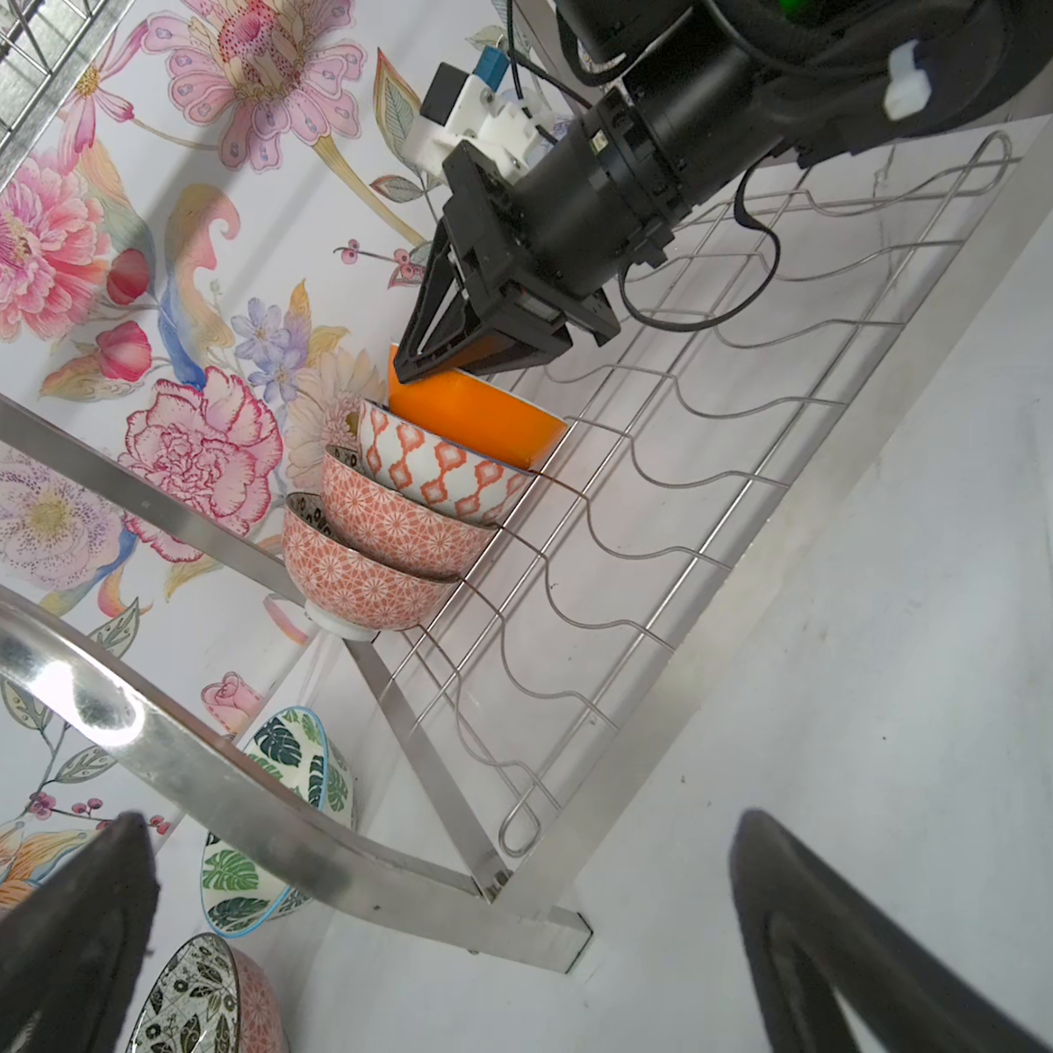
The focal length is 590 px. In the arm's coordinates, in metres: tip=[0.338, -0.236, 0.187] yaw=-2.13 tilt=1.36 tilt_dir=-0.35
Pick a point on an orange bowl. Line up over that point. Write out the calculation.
Orange bowl: pixel (474, 426)
Where the gripper would land: (827, 1005)
Gap right in the picture ~ -0.042 m
Gap up in the picture ~ 0.217 m
Picture right, in the arm's axes = (cos(yaw), sin(yaw)) = (cos(-2.13), sin(-2.13)) = (-0.531, -0.848)
Picture up, in the arm's axes = (-sin(yaw), cos(yaw)) = (0.848, -0.531)
Move = gap right * picture right + gap up * picture up = -0.042 * (-0.531, -0.848) + 0.217 * (0.848, -0.531) = (0.206, -0.080) m
Target = tip + move = (0.338, -0.236) + (0.206, -0.080) = (0.544, -0.316) m
Length of the move = sqrt(0.206**2 + (-0.080)**2) = 0.221 m
Lined up to begin with (within 0.02 m)? 0.221 >= 0.02, so no
